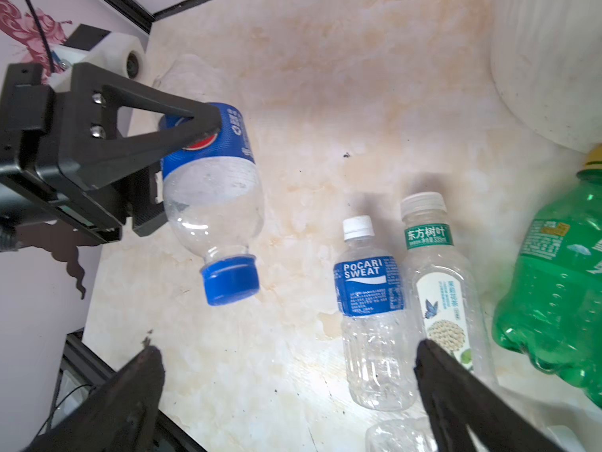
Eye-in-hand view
Q1. Is the label at pixel (367,279) beyond where the jaws end up after a 6 cm advance along their pointing direction?
A1. yes

Q2. Fingertips to the bottle at pixel (380,360): how far? A rough figure will do. Tell me briefly.
A2. I estimate 18 cm.

Q3. Left/right offset of the label at pixel (367,279) with respect to the end effector? A rough figure will do. Tell me briefly.
A3. For the label at pixel (367,279): 7 cm to the right.

